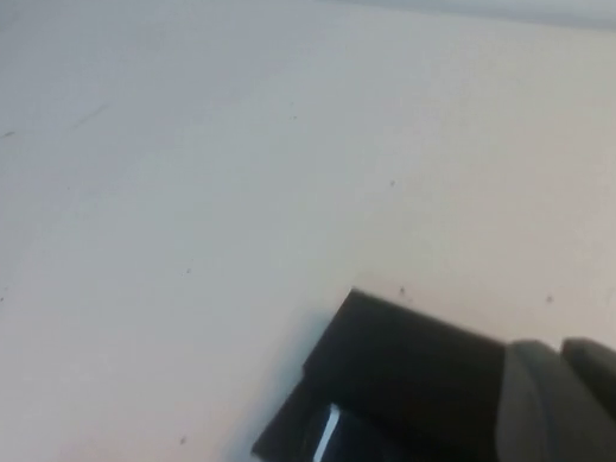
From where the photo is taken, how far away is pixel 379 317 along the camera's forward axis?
1.538ft

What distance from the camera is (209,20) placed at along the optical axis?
0.931 meters

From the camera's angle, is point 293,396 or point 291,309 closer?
point 293,396

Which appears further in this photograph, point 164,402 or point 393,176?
point 393,176

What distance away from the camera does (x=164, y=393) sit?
0.510 metres

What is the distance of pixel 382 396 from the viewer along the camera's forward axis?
43.1cm

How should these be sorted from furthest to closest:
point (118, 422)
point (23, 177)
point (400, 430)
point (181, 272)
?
point (23, 177), point (181, 272), point (118, 422), point (400, 430)

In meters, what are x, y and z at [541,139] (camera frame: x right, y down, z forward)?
(0.204, -0.080, 0.643)

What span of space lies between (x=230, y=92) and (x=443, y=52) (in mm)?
232

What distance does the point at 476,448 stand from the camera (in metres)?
0.395

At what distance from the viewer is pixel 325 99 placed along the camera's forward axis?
75.0 cm

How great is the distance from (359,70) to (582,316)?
0.387 metres

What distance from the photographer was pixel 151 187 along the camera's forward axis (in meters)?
0.695

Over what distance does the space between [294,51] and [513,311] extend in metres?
0.447

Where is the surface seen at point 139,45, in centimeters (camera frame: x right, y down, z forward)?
(-21.5, -23.6, 91.7)

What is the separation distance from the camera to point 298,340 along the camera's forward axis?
1.719 feet

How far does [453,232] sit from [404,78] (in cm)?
23.6

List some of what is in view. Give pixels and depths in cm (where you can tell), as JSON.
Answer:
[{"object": "case", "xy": [407, 358], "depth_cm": 44.3}, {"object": "glasses", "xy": [350, 449]}]
